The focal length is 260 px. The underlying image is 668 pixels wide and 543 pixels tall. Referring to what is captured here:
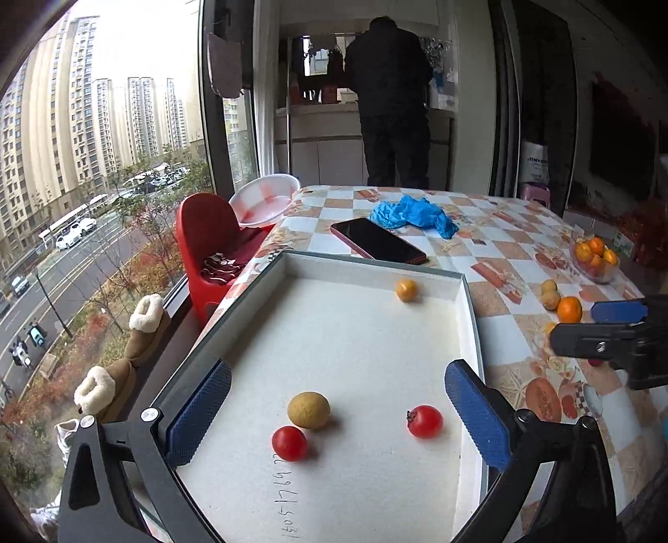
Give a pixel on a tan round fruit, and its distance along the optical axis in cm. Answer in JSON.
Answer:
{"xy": [308, 409], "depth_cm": 14.5}

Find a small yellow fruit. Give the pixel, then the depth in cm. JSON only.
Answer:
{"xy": [406, 289], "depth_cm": 26.1}

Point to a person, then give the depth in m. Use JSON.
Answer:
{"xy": [393, 100], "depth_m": 1.009}

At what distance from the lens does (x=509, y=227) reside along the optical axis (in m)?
0.453

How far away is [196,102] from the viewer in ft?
3.083

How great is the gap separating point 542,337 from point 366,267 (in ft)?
0.712

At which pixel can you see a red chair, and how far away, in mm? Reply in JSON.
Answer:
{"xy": [205, 238], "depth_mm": 832}

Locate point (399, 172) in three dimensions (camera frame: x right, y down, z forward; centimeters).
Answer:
(34.9, -63.7, 131.7)

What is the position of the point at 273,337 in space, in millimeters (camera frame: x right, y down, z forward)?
(-58, 47, 228)

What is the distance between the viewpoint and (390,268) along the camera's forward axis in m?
0.272

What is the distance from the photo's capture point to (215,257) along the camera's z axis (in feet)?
2.853

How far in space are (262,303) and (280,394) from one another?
112 mm

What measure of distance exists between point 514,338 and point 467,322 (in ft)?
0.234

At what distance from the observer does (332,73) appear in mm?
1402

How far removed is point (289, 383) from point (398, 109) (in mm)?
1311

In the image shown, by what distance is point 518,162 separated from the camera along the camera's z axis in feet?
4.073

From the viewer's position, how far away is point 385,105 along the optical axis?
103.5cm

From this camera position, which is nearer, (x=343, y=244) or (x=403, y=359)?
(x=403, y=359)

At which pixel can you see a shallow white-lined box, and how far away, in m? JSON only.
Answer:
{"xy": [470, 309], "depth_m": 0.209}

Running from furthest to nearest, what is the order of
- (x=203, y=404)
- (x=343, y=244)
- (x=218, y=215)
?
(x=218, y=215), (x=343, y=244), (x=203, y=404)

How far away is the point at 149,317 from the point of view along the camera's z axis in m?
0.654

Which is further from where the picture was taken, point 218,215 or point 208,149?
point 208,149
